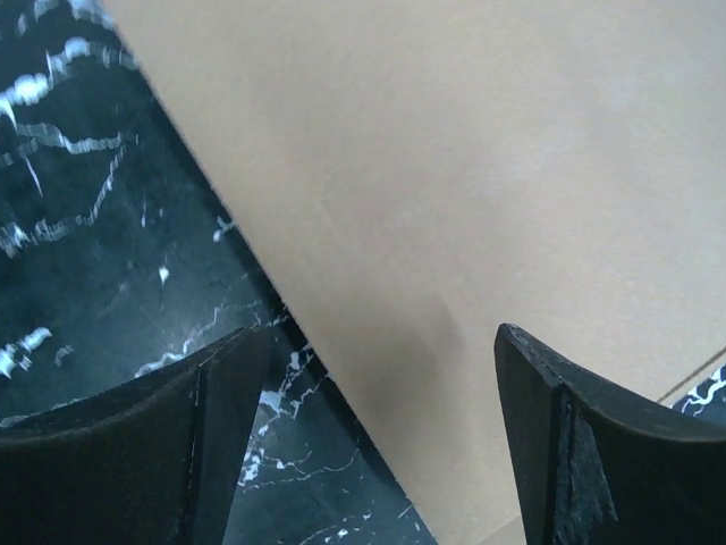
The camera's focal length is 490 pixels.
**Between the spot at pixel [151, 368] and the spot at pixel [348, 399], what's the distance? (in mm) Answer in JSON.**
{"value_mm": 101}

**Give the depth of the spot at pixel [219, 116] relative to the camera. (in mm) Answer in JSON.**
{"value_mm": 175}

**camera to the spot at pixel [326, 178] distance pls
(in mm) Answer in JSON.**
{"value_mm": 177}

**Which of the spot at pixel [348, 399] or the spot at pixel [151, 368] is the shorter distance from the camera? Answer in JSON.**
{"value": "spot at pixel [348, 399]"}

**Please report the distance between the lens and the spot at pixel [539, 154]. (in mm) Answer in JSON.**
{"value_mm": 186}

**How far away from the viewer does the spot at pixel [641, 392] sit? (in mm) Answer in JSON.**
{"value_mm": 187}

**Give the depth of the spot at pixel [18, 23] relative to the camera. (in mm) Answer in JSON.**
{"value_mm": 226}

